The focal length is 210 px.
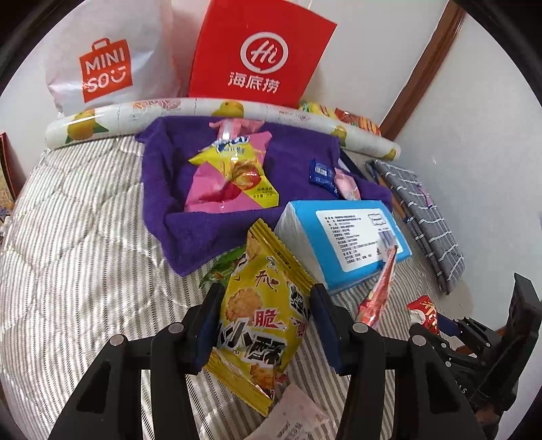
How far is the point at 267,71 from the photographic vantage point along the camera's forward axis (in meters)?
0.291

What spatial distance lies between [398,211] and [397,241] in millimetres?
214

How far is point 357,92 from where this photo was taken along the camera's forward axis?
497 millimetres

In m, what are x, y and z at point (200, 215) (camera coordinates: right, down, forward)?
(-0.057, -0.017, 0.172)

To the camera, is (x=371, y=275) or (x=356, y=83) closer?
(x=371, y=275)

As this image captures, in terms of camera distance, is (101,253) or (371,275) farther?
(371,275)

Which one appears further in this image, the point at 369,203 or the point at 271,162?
the point at 271,162

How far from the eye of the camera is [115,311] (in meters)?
0.134

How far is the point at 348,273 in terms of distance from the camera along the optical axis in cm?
16.6

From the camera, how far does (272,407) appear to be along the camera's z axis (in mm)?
131

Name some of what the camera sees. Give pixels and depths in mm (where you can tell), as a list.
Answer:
- yellow snack packet (261, 324): 81 mm
- striped bed (85, 253)
- purple towel (169, 189): 184 mm

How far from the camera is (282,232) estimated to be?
20.5 cm

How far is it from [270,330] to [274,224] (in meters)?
0.141

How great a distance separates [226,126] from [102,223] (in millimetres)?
187

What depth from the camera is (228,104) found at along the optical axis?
0.283m

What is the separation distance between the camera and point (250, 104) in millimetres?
301

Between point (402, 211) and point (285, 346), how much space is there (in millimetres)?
419

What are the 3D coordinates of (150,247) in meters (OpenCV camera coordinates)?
(-0.114, 0.012, 0.180)
